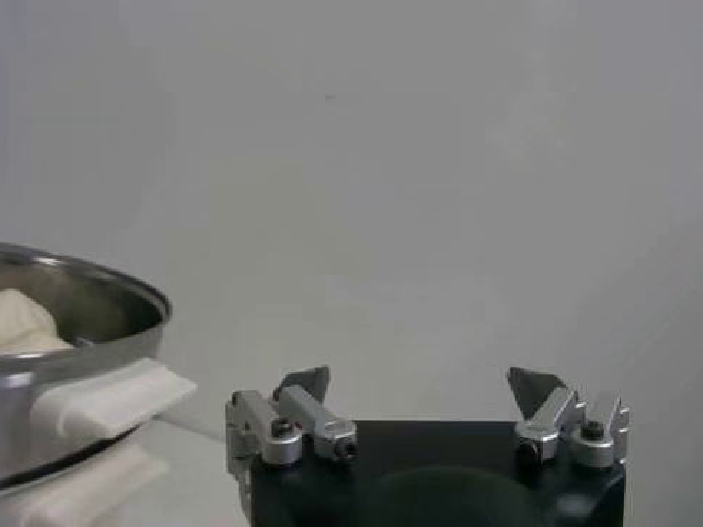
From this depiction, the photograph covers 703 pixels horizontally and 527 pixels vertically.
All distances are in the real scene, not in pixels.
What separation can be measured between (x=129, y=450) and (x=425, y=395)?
13.74 inches

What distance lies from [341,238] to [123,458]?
1.127 feet

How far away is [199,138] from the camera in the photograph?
0.630 metres

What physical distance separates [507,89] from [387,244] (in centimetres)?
23.1

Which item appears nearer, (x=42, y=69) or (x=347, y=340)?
(x=347, y=340)

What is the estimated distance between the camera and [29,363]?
0.251m

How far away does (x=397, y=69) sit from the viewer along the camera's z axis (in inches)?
22.32

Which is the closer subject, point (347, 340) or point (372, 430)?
point (372, 430)

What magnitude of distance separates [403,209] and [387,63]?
179mm

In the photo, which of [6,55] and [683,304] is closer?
[683,304]

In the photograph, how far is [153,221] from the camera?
650 mm

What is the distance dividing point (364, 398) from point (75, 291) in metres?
0.338

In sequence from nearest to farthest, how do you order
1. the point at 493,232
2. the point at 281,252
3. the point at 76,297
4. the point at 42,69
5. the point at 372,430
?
the point at 372,430
the point at 76,297
the point at 493,232
the point at 281,252
the point at 42,69

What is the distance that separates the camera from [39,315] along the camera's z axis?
41.1 cm

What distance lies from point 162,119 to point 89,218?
6.65 inches

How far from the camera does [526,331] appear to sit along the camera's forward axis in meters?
0.543

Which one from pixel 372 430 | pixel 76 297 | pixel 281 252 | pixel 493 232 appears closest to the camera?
pixel 372 430

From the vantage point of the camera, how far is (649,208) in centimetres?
49.9

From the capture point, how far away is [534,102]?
1.723 feet

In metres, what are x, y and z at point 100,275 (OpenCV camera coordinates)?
(-0.233, 0.011, 0.463)

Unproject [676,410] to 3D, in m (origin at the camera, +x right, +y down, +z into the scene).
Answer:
(0.380, 0.172, 0.508)

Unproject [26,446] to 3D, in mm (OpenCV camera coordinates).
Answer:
(-168, 95, 261)

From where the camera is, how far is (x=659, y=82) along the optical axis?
48.8 cm
